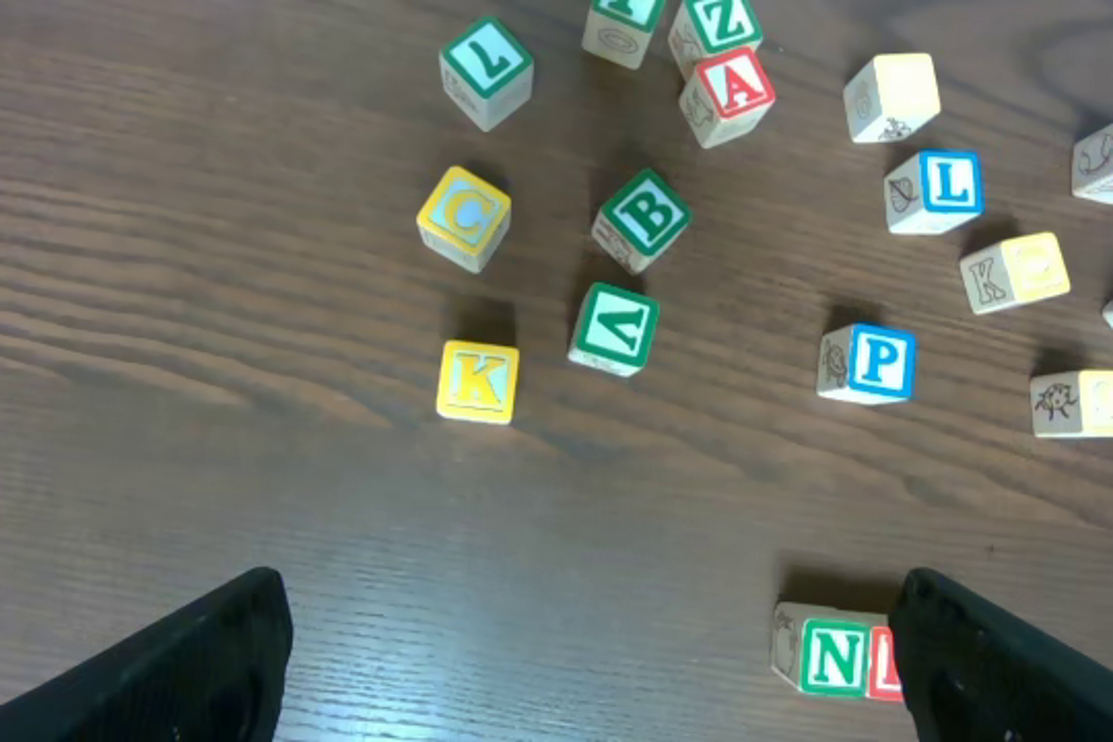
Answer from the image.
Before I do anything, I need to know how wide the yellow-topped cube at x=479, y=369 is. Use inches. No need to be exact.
The yellow-topped cube at x=479, y=369: about 1 in.
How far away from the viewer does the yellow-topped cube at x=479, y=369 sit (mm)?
I'd estimate 269 mm.
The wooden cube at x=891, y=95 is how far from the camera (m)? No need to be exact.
The depth is 0.31 m.
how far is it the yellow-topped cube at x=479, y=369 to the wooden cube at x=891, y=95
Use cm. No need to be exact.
That's roughly 23 cm.
